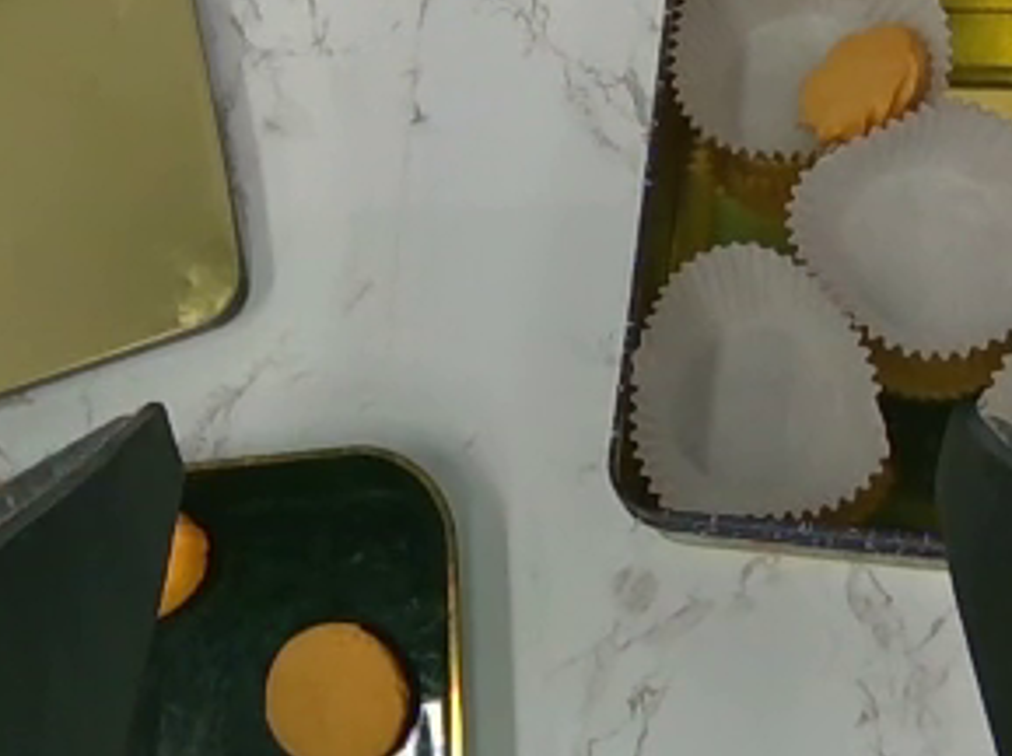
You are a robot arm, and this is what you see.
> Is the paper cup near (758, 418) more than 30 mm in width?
yes
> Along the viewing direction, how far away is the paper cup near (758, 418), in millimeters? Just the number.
373
